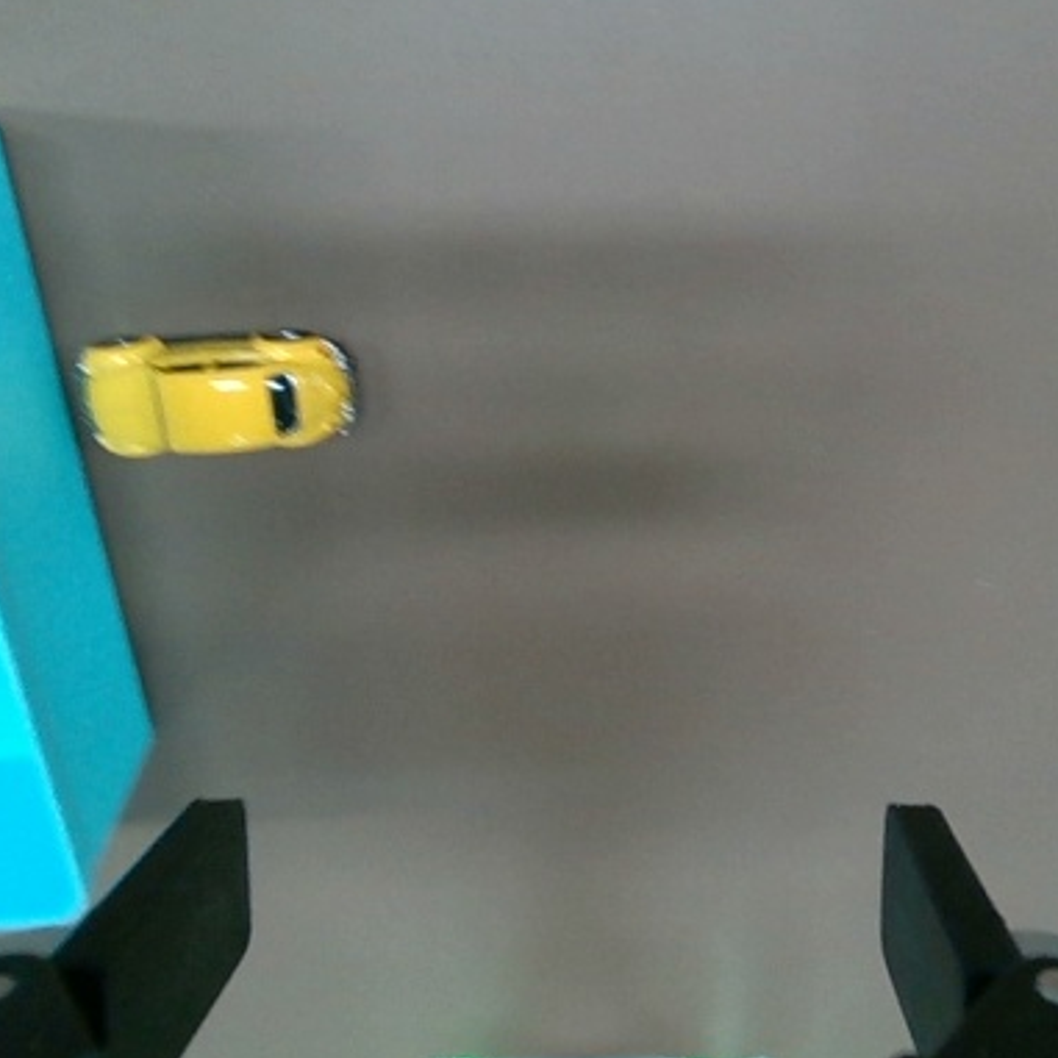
Looking at the glossy yellow toy car, how wide is it in mm? No need to be exact.
Answer: roughly 48 millimetres
